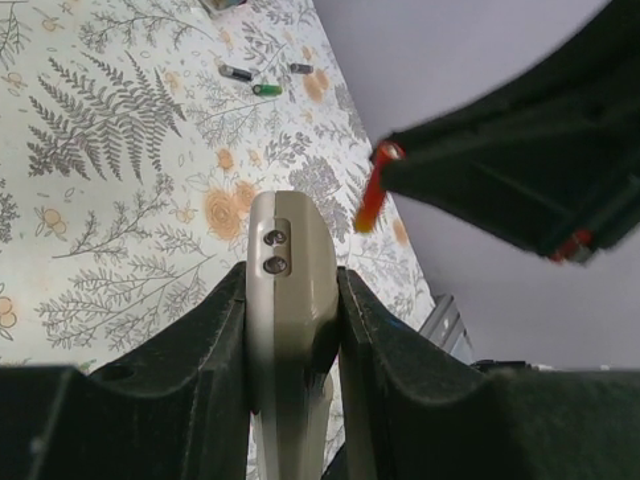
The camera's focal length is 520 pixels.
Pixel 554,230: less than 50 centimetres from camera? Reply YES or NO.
YES.
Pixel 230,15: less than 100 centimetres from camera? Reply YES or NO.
YES.
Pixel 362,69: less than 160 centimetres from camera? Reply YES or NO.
YES.
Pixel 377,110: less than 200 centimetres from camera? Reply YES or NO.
YES.
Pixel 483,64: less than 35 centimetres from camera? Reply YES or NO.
NO.
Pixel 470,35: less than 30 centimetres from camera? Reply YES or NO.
NO.
